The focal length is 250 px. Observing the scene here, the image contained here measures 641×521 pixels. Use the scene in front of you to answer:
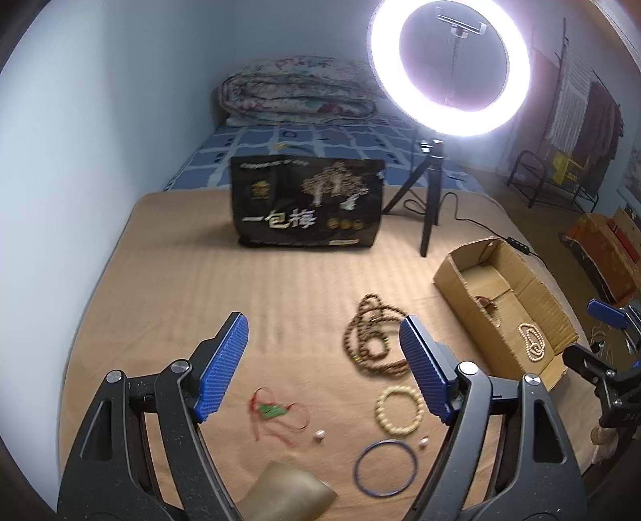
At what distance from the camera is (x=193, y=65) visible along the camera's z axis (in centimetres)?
59.0

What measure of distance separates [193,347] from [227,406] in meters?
0.089

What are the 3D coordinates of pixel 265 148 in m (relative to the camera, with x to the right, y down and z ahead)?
(-0.186, -0.351, 0.766)

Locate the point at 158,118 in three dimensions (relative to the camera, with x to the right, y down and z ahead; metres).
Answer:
(-0.433, -0.359, 0.482)

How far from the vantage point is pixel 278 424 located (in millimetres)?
216

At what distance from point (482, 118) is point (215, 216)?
51.5 cm

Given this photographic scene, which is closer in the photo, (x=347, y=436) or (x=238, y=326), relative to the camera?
(x=238, y=326)

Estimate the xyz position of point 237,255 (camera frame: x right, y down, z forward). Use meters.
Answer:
(-0.136, 0.004, 0.388)

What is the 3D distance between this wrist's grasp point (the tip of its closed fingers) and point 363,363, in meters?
0.178

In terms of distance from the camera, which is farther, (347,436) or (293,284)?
(293,284)

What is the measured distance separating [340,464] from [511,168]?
255.1 centimetres

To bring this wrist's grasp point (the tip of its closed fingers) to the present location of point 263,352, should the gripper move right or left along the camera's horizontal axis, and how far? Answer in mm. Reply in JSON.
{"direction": "left", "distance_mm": 69}

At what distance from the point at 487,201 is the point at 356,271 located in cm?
54.1

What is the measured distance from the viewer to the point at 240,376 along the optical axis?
0.251 metres

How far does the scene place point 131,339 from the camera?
25.5cm

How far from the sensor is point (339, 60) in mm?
848

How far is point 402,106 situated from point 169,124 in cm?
63.3

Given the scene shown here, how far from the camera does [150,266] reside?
0.350 metres

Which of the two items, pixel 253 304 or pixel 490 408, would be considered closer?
pixel 490 408

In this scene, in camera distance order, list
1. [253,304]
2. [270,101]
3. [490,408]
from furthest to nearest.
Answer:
[270,101] → [253,304] → [490,408]

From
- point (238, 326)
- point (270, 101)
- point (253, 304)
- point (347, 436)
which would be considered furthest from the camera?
point (270, 101)

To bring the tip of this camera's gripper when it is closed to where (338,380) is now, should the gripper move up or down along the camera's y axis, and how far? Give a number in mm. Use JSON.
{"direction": "down", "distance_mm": 112}

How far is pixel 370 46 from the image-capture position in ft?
0.786

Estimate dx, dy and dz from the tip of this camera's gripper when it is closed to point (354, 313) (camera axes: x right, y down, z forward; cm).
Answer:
(4.6, 4.7, 19.7)

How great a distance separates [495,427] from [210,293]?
1.447 feet

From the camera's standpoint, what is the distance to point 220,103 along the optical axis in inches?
33.76

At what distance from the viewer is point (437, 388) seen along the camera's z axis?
0.229 ft
